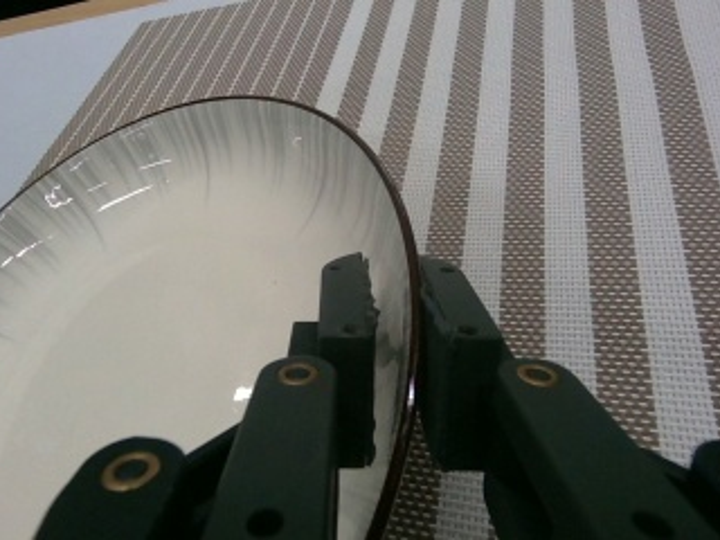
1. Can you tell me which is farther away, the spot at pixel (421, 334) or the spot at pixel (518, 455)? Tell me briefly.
Looks like the spot at pixel (421, 334).
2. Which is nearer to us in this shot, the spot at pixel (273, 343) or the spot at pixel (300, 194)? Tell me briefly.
That's the spot at pixel (273, 343).
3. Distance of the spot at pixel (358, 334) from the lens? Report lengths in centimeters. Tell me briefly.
The camera is 7.7 cm from the spot at pixel (358, 334).
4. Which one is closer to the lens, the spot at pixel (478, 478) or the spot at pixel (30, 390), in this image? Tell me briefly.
Pretty sure it's the spot at pixel (478, 478).
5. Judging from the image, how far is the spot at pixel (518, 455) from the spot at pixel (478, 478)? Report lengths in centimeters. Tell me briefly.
About 5.5 cm apart.
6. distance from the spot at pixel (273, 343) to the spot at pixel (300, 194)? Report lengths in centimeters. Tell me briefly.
My estimate is 5.4 cm.
